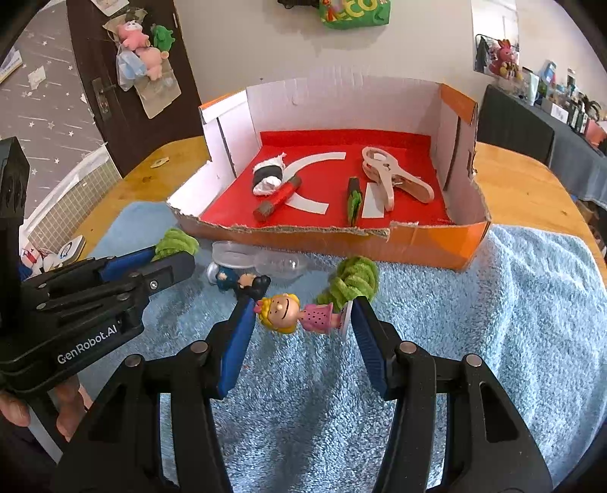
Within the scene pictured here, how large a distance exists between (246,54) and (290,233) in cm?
146.3

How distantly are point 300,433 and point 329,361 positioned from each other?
0.166 ft

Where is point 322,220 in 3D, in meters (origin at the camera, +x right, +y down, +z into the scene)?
(0.019, -0.020, 0.212)

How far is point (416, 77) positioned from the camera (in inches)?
34.38

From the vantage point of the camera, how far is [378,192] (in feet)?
0.762

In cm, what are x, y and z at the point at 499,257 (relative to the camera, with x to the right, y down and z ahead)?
(16.2, 1.2, 14.2)

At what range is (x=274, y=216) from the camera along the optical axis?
8.89 inches

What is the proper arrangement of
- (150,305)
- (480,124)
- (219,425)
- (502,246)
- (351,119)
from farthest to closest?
(480,124)
(351,119)
(150,305)
(502,246)
(219,425)

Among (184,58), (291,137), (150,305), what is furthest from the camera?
(184,58)

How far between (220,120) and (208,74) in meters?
1.466

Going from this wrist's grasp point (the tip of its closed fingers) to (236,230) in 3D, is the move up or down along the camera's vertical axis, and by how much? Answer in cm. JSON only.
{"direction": "up", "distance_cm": 4.5}

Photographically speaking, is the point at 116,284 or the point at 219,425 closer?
the point at 116,284

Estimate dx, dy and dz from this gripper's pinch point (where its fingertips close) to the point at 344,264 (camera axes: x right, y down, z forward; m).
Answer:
(0.028, -0.021, 0.028)

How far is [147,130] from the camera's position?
103.9 centimetres

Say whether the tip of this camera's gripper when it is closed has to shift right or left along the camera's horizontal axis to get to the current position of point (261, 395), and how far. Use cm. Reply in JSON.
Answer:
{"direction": "left", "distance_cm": 2.6}

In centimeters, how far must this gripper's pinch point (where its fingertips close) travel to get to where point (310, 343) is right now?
3.3

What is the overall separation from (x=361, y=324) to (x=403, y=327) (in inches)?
2.41

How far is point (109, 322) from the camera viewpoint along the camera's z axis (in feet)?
0.206

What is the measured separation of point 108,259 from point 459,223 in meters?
0.278

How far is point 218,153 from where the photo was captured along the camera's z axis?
10.47 inches

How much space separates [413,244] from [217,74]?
165.4 centimetres

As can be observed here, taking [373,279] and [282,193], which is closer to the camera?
[373,279]

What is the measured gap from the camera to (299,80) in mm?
265

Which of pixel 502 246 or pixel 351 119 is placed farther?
pixel 351 119

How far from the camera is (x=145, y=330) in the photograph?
0.163 meters

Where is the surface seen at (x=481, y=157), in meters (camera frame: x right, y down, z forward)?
(0.291, -0.137, 0.279)

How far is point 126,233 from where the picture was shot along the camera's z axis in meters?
0.268
